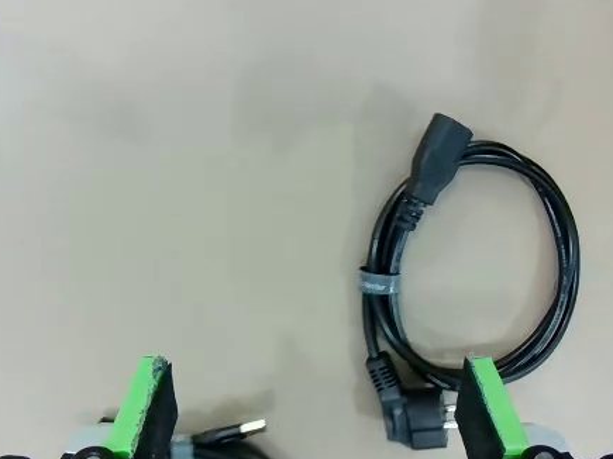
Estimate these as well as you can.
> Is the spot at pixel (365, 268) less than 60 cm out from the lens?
yes
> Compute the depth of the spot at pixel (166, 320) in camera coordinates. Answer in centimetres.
26.1 cm
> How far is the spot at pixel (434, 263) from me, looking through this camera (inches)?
11.3 in
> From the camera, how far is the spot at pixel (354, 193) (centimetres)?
27.3 cm
